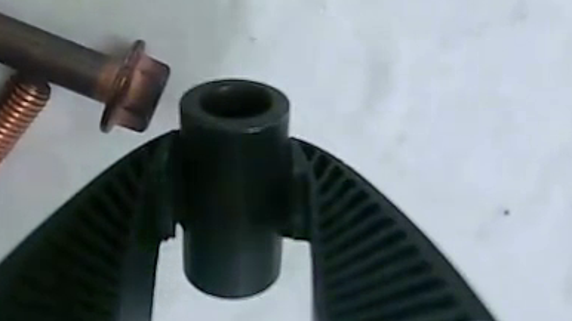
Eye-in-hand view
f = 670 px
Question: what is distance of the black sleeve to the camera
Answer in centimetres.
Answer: About 11.5 centimeters.

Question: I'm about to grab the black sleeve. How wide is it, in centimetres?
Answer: About 2.1 centimeters.

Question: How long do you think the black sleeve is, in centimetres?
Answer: About 4.0 centimeters.

